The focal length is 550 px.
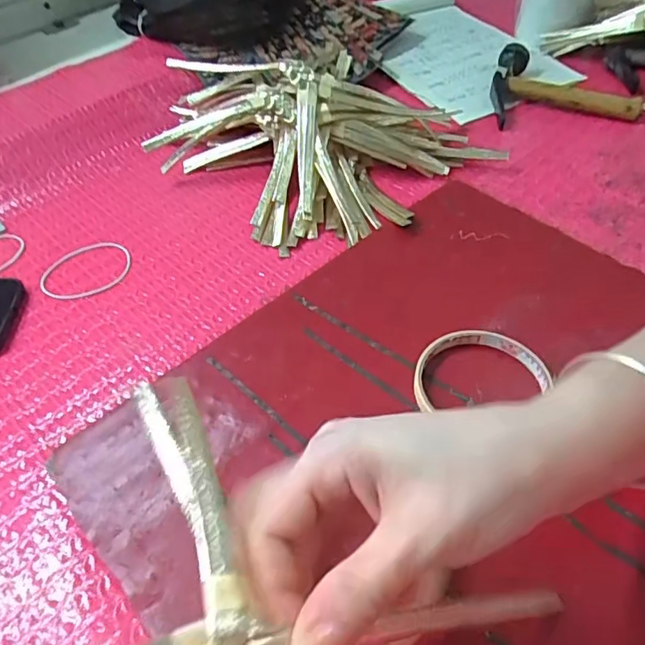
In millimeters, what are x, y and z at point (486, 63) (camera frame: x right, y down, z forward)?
(197, -312, 658)

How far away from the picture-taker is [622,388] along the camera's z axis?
198mm

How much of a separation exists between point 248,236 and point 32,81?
0.344 m

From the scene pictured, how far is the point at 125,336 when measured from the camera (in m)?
0.412

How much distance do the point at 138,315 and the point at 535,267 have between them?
30.5cm

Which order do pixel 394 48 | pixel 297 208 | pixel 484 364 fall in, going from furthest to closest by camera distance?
pixel 394 48 > pixel 297 208 > pixel 484 364

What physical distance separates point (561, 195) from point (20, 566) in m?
0.505

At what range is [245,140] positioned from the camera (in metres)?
0.548

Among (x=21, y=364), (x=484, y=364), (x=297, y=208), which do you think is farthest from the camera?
(x=297, y=208)

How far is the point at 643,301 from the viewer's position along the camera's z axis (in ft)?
1.294

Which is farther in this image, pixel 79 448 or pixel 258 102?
pixel 258 102

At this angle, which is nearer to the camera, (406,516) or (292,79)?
(406,516)

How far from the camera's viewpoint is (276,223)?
48.4 cm

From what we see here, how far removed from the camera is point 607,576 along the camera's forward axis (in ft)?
0.874

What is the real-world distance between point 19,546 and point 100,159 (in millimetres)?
393

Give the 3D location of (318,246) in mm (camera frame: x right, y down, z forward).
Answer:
(-3, -66, 472)

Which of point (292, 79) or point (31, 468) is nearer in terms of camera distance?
point (31, 468)

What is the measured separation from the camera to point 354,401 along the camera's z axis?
34.2 cm

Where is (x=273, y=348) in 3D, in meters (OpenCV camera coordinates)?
(-0.033, 0.018, 0.372)

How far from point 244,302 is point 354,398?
135 mm

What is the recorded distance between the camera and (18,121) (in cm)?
55.7

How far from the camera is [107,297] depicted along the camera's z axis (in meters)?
0.438

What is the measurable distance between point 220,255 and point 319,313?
0.407 ft
